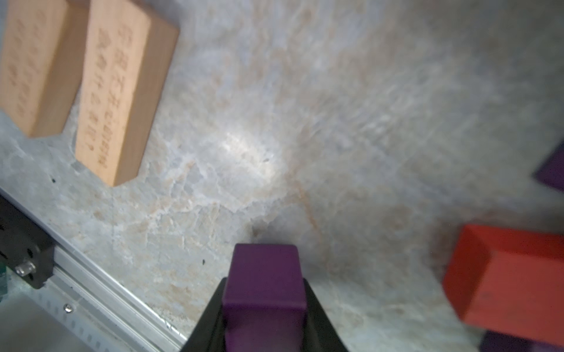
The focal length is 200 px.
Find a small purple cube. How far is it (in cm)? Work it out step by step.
Position in the image: (265, 303)
Opposite edges: (222, 297), (305, 297)
Size in pixels = 305 − 222 = 83 px
Actual size ≈ 3.0 cm
Distance = focal length × actual size ÷ size in pixels = 200 × 3.0 ÷ 83 = 7.2 cm
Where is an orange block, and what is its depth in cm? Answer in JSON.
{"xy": [504, 277], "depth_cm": 6.0}
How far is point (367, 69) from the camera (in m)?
0.065
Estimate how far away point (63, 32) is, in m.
0.080
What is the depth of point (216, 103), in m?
0.082
